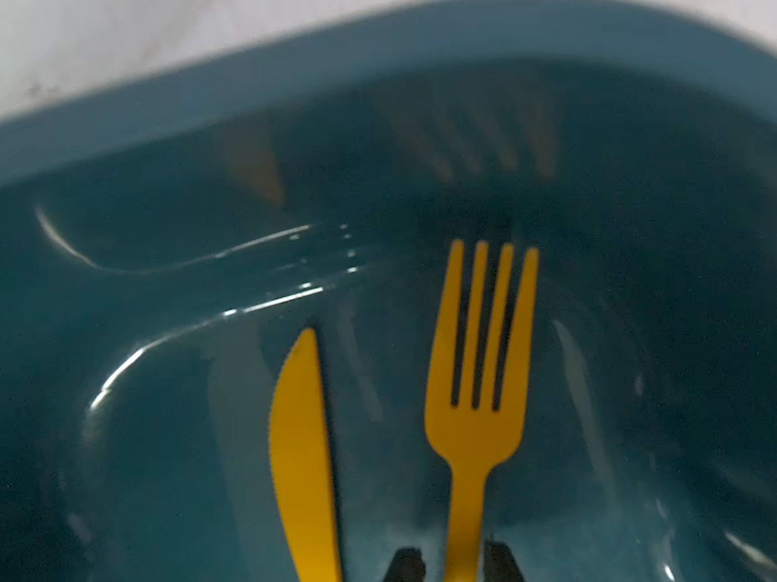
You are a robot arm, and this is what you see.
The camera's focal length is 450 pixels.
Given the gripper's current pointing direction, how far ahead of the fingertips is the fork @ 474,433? 17 mm in the pointing direction.
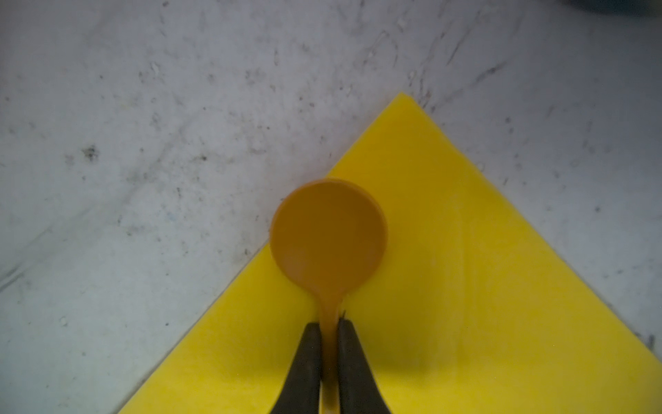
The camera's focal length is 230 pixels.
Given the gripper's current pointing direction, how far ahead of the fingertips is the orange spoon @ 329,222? 8 mm in the pointing direction.
